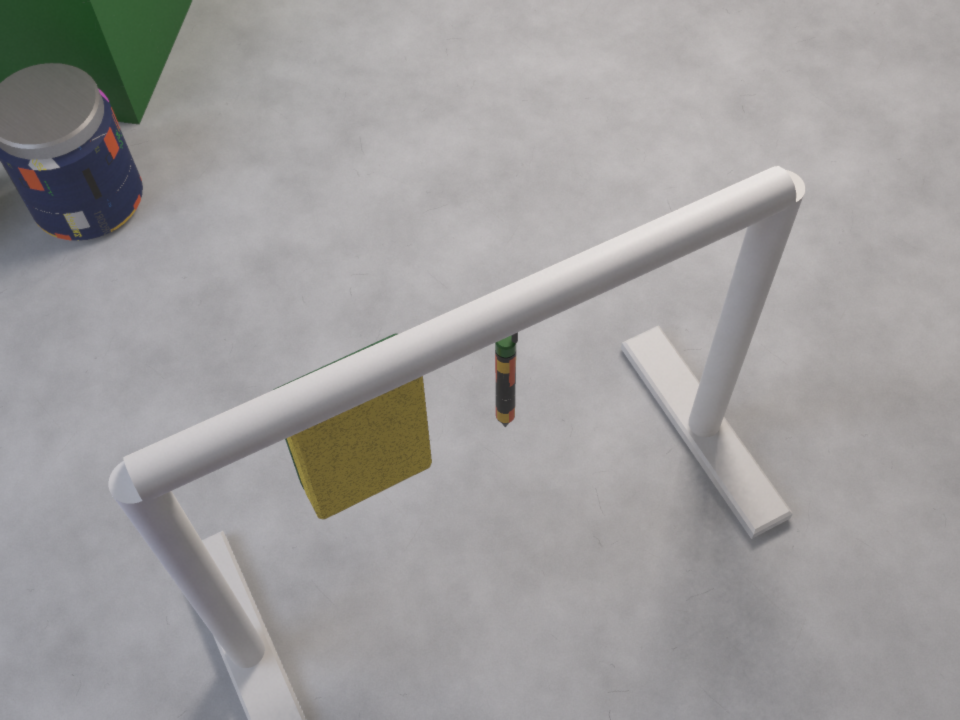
The picture puts the spot at x=4, y=14 at a depth of 33.0 inches.
The distance from the camera to the jar seen at x=66, y=152 is 30.9 inches.
Between the pen seen at x=505, y=380 and the spot at x=140, y=458, the one lying at greater depth is the pen seen at x=505, y=380.
The pen seen at x=505, y=380 lies at a distance from the jar seen at x=66, y=152 of about 15.5 inches.
